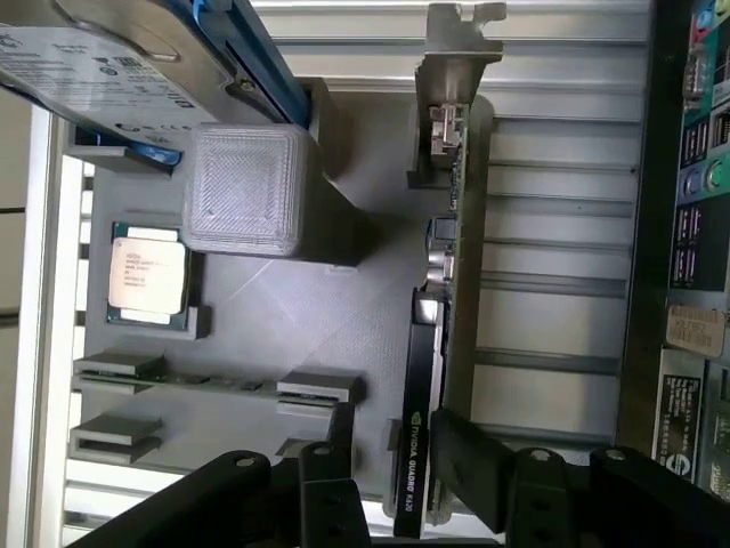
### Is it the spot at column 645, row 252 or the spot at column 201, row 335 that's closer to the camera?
Of the spot at column 645, row 252 and the spot at column 201, row 335, the camera is closer to the spot at column 645, row 252.

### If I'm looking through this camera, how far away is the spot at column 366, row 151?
Looking through the camera, the spot at column 366, row 151 is about 9.1 inches away.

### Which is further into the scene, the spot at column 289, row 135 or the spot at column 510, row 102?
For the spot at column 289, row 135 versus the spot at column 510, row 102, the deeper object is the spot at column 510, row 102.

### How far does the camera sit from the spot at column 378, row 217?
Along the camera's viewing axis, the spot at column 378, row 217 is 9.2 inches out.

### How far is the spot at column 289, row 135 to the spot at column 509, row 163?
A straight line from the spot at column 289, row 135 to the spot at column 509, row 163 would be 6.4 inches long.

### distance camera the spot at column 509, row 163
The spot at column 509, row 163 lies at roughly 9.1 inches from the camera.

